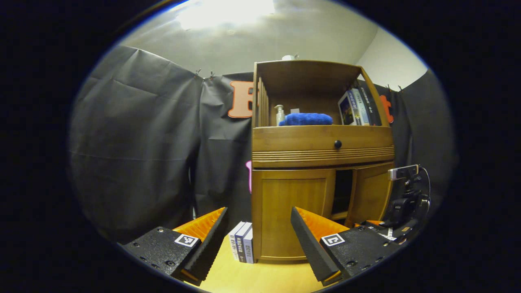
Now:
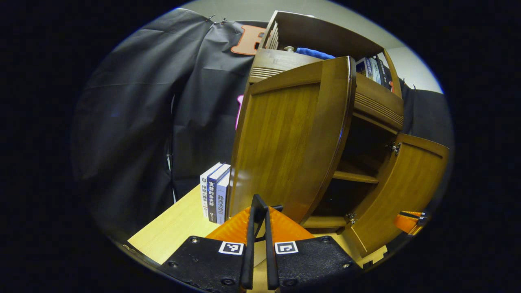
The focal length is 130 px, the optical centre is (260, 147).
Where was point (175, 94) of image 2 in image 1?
[190, 167]
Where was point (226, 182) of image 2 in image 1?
[250, 236]
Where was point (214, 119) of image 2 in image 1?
[229, 185]
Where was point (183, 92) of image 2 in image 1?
[196, 165]
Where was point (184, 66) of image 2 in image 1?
[192, 139]
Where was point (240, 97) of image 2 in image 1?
[248, 164]
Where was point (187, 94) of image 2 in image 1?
[200, 166]
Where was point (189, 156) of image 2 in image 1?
hidden
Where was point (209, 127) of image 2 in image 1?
[226, 192]
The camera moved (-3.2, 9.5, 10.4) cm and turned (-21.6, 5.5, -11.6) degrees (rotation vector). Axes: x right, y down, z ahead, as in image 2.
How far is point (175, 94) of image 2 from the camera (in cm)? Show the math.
In image 1: (190, 167)
Lens distortion: too large to triangulate
Estimated depth ≈ 47.7 cm
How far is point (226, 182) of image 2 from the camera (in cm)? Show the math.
In image 1: (250, 236)
Lens distortion: too large to triangulate
Estimated depth ≈ 41.6 cm
